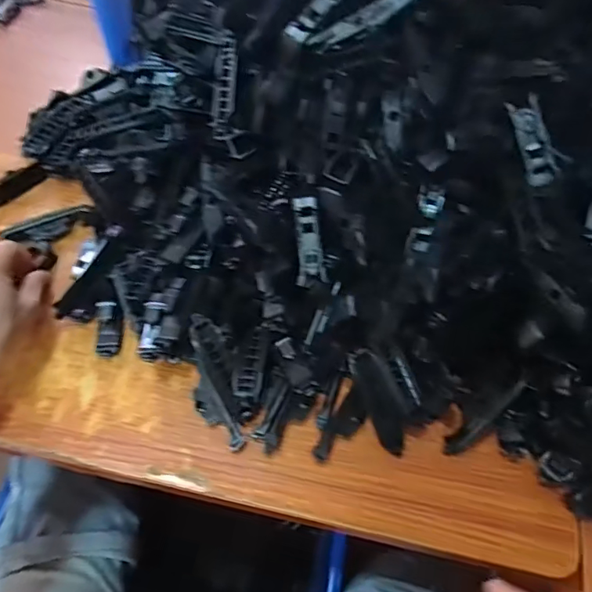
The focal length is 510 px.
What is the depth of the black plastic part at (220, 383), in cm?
36.5
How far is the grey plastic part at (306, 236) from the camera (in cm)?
35.1
